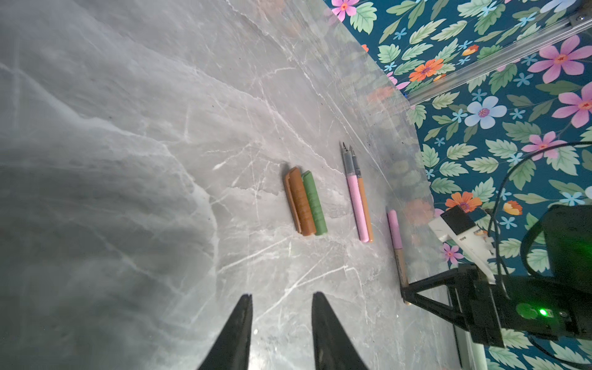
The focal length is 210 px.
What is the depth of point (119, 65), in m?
0.114
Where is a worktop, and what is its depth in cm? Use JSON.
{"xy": [128, 128], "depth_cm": 11.1}
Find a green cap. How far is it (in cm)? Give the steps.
Position in the image: (314, 203)
Edges: (306, 171), (322, 234)
Size in pixels = √((322 - 306)² + (234 - 171)²) = 65 px
Real size ≈ 5.8 cm
Depth = focal length × real size / size in pixels = 210 × 5.8 / 65 = 18.7 cm
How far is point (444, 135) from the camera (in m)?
0.679
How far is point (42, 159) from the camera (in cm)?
8.7
